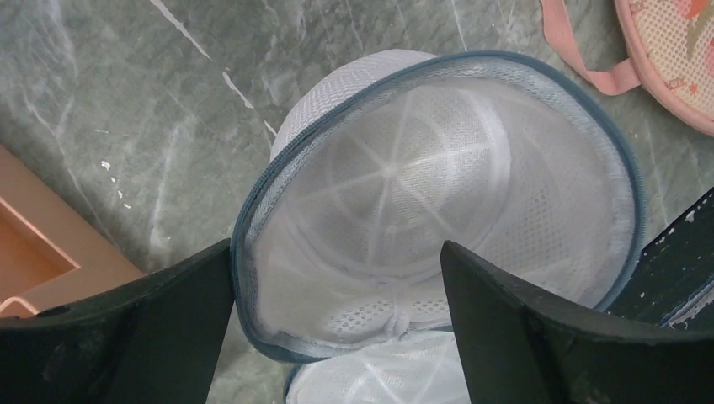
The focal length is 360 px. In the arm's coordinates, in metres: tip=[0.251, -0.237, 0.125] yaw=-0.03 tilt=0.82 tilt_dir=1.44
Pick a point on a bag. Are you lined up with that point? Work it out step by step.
Bag: at (668, 25)
Where the gripper would land if lowered straight down: (330, 215)
Error right in the picture ≈ 0.214 m
Error up in the picture ≈ 0.129 m
Picture right, in the arm's axes = (cos(yaw), sin(yaw)) = (cos(-0.03), sin(-0.03)) = (1.000, -0.030)
Picture up, in the arm's axes = (-sin(yaw), cos(yaw)) = (0.030, 1.000)
Move = error right × picture right + error up × picture up = 0.214 × (1.000, -0.030) + 0.129 × (0.030, 1.000) = (0.218, 0.123) m
Target = tip + move = (0.251, -0.237) + (0.218, 0.123) = (0.469, -0.114) m
Distance to move = √(0.218² + 0.123²) = 0.250 m
Lined up (within 0.02 m)? 0.250 ≥ 0.02, so no
